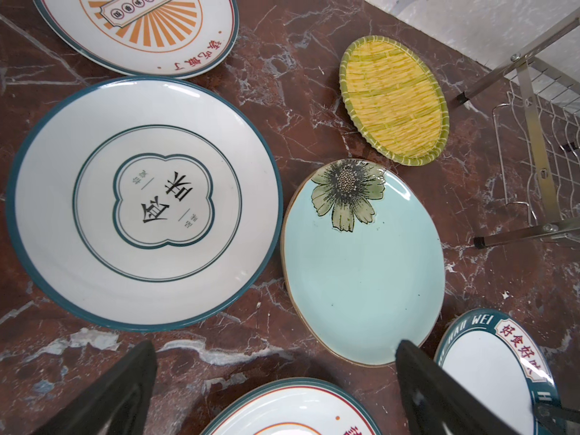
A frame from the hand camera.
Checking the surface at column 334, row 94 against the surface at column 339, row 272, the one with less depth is the surface at column 339, row 272.
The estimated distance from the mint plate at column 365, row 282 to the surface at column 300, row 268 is 8.0 cm.
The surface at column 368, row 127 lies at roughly 30.6 cm from the camera.
